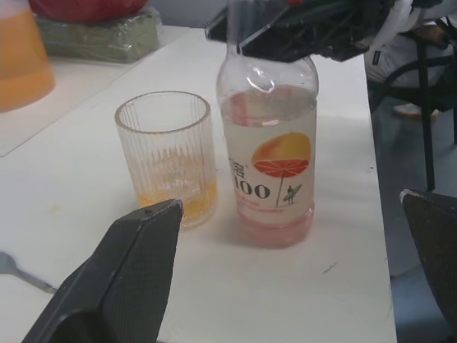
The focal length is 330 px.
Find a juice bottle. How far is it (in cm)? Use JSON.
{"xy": [265, 97], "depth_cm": 17.8}
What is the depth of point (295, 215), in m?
0.23
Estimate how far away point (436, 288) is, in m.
0.08
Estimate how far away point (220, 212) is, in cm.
28.5
